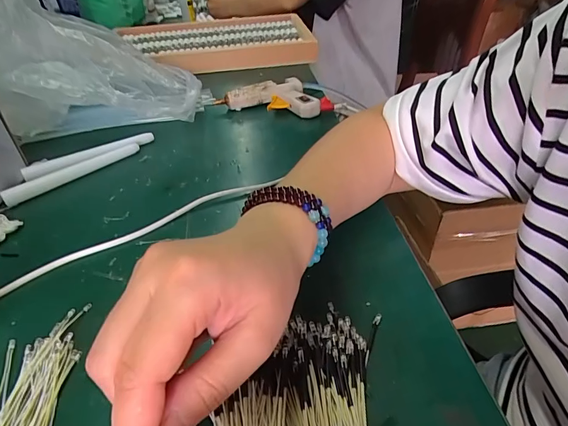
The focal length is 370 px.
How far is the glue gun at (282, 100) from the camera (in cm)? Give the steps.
Opposite edges: (226, 92), (333, 103)
Physical size ≈ 16.6 cm
Size in the image = √((333 - 226)² + (103 - 92)²) = 108 px
Depth = focal length · physical size / size in the image = 370 · 16.6 / 108 = 56.9 cm
